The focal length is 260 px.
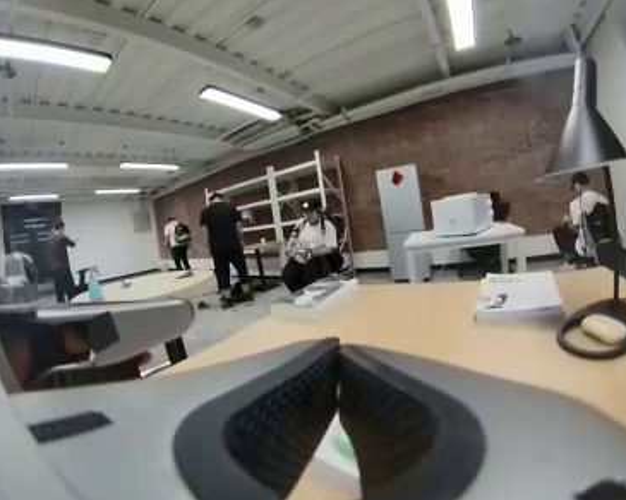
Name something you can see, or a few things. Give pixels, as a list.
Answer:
- soap (335, 449)

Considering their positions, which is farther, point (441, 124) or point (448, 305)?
point (441, 124)

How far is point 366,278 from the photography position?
4.016 metres

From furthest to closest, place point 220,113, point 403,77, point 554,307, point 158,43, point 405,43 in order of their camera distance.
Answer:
1. point 220,113
2. point 403,77
3. point 405,43
4. point 158,43
5. point 554,307

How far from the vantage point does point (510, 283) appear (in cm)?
57.8

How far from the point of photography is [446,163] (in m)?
3.233

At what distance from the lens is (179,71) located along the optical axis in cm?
236.8

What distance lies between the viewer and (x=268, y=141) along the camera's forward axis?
4.541 m

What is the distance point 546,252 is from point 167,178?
7.586m

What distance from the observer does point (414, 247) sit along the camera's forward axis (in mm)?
1672

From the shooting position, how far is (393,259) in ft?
10.913

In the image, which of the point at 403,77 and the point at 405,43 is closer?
the point at 405,43

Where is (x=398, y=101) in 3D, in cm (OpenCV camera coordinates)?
(118.1, -205.7, 312.1)

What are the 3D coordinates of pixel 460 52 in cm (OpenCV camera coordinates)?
(185.7, -248.8, 240.3)

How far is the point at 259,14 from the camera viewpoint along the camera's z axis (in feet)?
5.660

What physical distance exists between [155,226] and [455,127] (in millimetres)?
7079

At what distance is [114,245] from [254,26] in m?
6.010

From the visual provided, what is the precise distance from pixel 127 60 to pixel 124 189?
13.819ft
